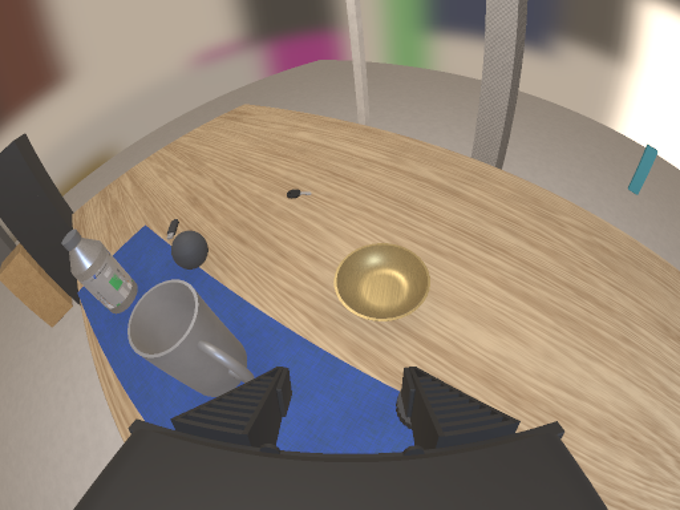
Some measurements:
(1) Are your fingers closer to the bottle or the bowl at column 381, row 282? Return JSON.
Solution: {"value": "bowl"}
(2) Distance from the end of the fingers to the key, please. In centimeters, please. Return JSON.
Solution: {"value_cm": 41}
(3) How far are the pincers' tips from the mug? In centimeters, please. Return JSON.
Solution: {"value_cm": 16}
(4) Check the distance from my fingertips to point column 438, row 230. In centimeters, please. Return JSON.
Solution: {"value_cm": 33}
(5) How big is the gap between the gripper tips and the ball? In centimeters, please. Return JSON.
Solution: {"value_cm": 33}
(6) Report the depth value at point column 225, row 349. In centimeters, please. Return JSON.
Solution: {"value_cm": 24}
